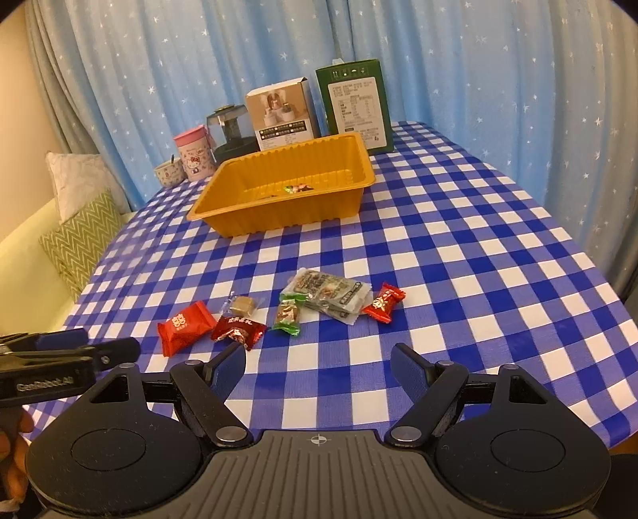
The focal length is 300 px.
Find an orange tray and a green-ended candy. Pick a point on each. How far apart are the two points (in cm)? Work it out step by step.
Orange tray: pixel (279, 212), depth ~ 40.6 cm
Green-ended candy: pixel (288, 315), depth ~ 28.3 cm
Difference across the image ~ 12.9 cm
Depth difference = 40.6 - 28.3 = 12.3 cm
Straight-line distance = sqrt(difference across the image**2 + depth difference**2) = sqrt(12.9**2 + 12.3**2) = 17.8 cm
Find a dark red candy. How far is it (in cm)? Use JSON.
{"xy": [238, 332], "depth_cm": 28.1}
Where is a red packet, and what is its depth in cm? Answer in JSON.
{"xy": [184, 326], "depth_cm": 29.0}
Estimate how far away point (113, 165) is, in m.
1.156
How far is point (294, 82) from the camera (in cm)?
56.3
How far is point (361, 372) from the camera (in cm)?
23.7
